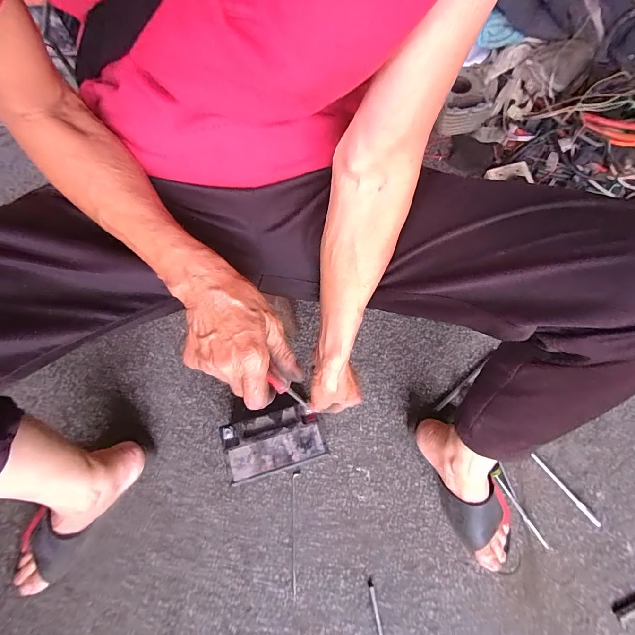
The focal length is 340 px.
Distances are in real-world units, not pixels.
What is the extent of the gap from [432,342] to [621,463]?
1.216ft

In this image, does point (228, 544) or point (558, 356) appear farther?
point (228, 544)

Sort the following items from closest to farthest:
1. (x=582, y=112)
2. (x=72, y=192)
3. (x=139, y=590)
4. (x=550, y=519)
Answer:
(x=72, y=192) < (x=139, y=590) < (x=550, y=519) < (x=582, y=112)

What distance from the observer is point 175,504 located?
21.17 inches

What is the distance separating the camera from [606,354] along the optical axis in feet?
0.774

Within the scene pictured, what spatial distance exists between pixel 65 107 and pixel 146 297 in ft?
0.543

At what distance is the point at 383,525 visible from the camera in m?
0.540

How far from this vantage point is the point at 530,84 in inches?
30.74

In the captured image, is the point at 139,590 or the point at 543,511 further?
the point at 543,511

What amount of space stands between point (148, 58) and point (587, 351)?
383mm

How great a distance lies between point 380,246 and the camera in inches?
12.41

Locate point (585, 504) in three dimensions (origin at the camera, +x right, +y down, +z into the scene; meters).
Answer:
(0.440, 0.308, 0.562)

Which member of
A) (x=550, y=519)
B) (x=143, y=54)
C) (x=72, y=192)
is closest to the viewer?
(x=143, y=54)

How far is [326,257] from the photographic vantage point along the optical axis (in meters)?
0.344

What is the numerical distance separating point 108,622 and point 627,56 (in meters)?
1.447

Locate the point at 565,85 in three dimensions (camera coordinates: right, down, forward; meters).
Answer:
(0.556, -0.519, 0.766)

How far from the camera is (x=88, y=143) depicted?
11.10 inches

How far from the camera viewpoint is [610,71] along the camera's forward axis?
2.508 feet

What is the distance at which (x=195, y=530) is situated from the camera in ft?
1.729

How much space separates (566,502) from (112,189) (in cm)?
75.9

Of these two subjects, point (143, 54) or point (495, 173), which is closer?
point (143, 54)

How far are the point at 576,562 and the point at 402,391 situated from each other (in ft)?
1.175

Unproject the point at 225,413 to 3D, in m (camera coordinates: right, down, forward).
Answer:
(-0.159, 0.165, 0.591)
